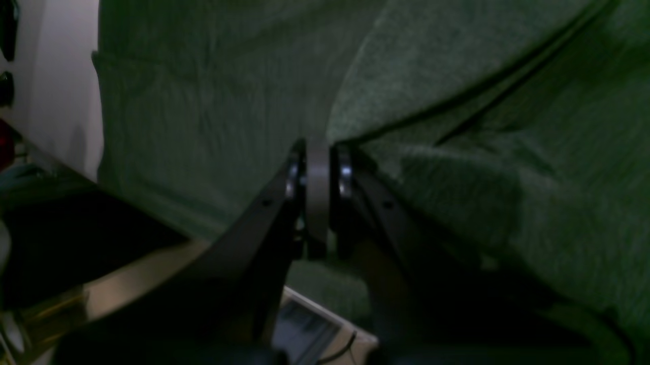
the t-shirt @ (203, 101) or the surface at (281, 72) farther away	t-shirt @ (203, 101)
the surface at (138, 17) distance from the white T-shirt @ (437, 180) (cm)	Not in view.
